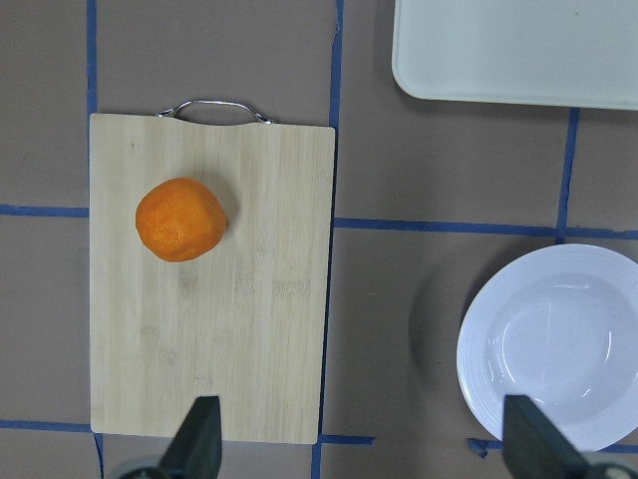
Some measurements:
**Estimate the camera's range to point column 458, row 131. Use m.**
Roughly 0.467 meters.

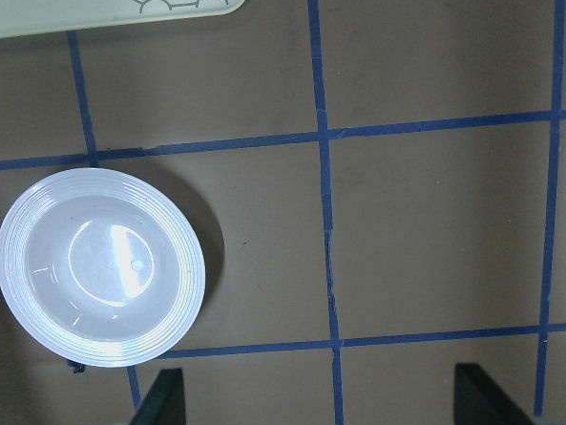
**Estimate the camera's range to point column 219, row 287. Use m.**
Roughly 0.504 meters.

